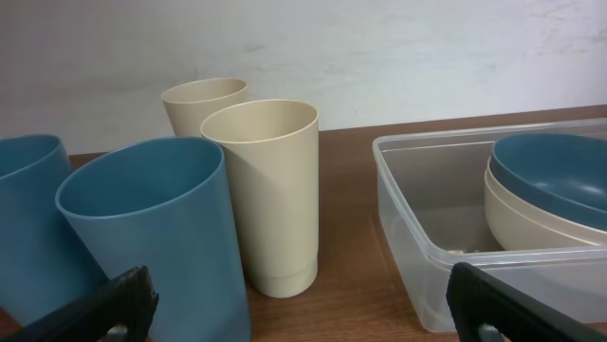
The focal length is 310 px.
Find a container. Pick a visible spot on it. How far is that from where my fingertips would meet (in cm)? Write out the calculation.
Where the fingertips would meet: pixel (302, 281), depth ≈ 9.5 cm
Container: pixel (264, 131), depth ≈ 29.1 cm
Ahead = object depth − fingertip depth = 29.1 − 9.5 = 19.6 cm
Right of the fingertips ≈ -3.8 cm
Down from the fingertips ≈ -7.2 cm
Straight-line distance = √(ahead² + right² + down²) = √(19.6² + (-3.8)² + (-7.2)²) = 21.2 cm
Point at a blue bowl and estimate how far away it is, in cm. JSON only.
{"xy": [548, 166], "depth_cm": 34.8}
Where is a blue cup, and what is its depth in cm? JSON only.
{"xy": [134, 217], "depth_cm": 15.7}
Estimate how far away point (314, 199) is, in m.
0.26
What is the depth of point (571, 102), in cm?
65.1
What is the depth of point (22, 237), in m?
0.21
